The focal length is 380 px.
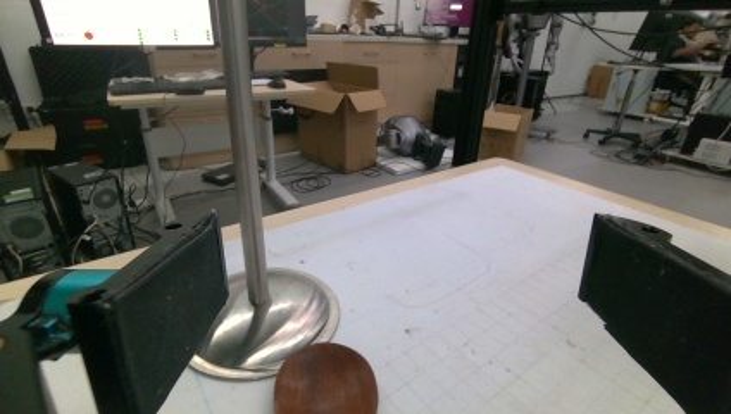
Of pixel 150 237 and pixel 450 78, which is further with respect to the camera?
pixel 450 78

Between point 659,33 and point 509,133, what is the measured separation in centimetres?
241.0

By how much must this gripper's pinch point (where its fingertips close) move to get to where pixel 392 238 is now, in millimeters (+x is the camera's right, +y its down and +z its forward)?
(25, 35, 379)

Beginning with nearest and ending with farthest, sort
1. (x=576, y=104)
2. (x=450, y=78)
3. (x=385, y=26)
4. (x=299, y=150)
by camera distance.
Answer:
(x=299, y=150) < (x=385, y=26) < (x=450, y=78) < (x=576, y=104)

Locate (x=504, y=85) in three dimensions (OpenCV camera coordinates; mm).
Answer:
(1435, -1259, 3863)

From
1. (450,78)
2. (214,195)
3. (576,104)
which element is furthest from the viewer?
(576,104)

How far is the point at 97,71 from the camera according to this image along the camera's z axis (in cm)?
230.2

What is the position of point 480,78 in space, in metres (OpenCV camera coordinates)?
(0.442, -0.496, 1.442)

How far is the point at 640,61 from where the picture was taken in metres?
4.04

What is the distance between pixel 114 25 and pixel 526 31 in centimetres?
339.1

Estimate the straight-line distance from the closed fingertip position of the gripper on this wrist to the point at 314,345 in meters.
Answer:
0.22

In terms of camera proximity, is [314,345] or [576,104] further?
[576,104]

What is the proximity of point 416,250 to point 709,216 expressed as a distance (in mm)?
2511

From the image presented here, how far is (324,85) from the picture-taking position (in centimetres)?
260.2

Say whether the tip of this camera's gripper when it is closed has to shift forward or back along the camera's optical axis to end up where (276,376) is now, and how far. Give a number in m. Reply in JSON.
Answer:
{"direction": "forward", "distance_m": 0.159}

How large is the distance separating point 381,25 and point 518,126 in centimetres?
148.0

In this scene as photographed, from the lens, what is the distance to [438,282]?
16.14 inches

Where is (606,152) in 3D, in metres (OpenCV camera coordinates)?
(2.078, -0.469, 3.215)

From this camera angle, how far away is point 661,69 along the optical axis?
4027 millimetres

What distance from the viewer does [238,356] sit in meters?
0.30

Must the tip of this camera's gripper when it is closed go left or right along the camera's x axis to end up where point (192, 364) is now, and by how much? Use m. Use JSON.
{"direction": "left", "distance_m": 0.147}

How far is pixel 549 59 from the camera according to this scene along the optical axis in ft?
14.14

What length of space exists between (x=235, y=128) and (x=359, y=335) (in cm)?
20.3

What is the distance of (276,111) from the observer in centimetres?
262.6

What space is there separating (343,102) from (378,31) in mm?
1241

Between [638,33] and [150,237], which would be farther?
[638,33]

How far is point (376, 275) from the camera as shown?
41.9cm
